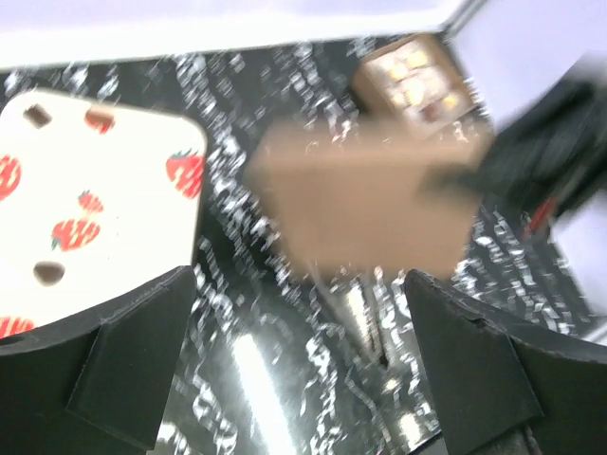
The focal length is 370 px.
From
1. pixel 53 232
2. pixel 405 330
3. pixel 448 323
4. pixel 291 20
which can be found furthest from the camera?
pixel 291 20

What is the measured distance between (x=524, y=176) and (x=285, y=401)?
15.73 inches

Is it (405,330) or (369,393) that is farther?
(405,330)

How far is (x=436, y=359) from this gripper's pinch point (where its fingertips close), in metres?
0.059

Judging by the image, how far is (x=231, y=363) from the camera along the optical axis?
1.598ft

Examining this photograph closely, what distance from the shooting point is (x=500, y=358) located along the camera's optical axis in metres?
0.079

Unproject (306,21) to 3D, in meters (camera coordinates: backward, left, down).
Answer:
(-0.682, -0.004, -0.390)

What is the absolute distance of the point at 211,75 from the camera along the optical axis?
608 mm

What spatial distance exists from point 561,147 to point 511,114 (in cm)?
67.4

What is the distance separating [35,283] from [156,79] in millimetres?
342

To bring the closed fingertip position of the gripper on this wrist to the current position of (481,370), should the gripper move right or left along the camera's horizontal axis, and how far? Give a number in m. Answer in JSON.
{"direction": "right", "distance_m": 0.044}

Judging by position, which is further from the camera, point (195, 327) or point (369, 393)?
point (369, 393)

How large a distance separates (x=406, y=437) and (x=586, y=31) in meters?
0.754

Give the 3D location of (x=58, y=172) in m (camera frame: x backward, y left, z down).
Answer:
(-0.484, 0.326, -0.078)

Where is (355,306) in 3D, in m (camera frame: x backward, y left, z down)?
(-0.568, -0.077, 0.116)

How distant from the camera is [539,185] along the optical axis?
25.9 centimetres

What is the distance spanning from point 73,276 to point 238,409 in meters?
0.266

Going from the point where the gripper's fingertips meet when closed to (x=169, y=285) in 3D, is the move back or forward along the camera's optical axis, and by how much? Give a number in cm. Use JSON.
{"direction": "back", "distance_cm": 2.8}

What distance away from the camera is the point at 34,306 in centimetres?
43.1

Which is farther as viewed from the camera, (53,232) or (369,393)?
(369,393)

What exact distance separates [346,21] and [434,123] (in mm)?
267

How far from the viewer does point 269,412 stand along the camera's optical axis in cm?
48.4

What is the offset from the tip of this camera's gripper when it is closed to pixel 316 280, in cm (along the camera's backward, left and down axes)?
(-41.1, -1.9, 5.5)

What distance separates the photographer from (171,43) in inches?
23.43

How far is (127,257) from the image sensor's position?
48.1cm

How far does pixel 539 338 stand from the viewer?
0.255 ft

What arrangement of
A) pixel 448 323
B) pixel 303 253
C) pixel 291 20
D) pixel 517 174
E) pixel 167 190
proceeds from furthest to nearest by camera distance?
pixel 291 20 > pixel 167 190 > pixel 303 253 > pixel 517 174 > pixel 448 323
